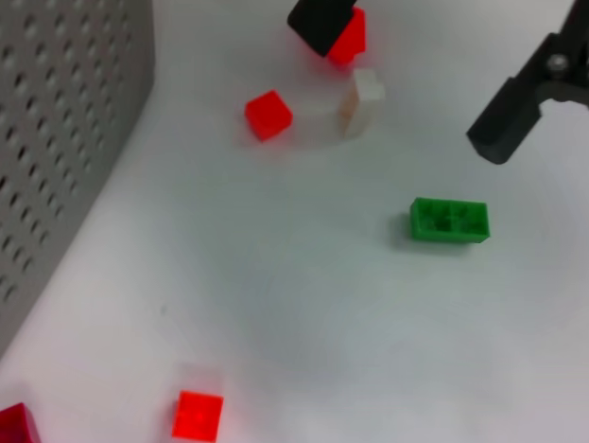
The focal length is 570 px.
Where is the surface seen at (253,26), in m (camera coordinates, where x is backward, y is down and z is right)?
(-0.289, -0.097, -0.020)

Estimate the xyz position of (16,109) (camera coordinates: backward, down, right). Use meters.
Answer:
(-0.147, -0.029, -0.071)

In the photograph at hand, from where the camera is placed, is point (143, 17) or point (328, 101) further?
point (328, 101)

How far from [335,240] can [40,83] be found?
137mm

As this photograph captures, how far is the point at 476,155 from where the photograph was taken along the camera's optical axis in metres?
0.278

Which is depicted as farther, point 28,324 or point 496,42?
point 496,42

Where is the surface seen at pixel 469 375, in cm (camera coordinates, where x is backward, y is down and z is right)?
(-23.6, 6.3, 7.1)

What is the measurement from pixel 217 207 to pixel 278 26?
0.341 feet

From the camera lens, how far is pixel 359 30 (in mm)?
273

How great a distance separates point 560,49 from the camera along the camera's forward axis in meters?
0.150

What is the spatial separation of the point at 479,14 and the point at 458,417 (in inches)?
8.22

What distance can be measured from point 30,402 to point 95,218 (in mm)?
75

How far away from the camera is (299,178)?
0.852 feet

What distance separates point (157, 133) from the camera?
0.847 ft

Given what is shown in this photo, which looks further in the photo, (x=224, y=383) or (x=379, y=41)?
(x=379, y=41)

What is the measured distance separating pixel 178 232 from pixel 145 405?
2.75 inches

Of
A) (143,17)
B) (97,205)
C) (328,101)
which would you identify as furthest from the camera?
(328,101)

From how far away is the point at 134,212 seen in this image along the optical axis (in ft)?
0.795

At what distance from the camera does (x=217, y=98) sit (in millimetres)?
270

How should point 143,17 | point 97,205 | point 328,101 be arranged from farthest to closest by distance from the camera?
point 328,101
point 97,205
point 143,17

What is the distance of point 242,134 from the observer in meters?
0.264

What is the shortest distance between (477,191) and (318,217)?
7.8cm

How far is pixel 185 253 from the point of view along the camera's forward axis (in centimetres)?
23.9
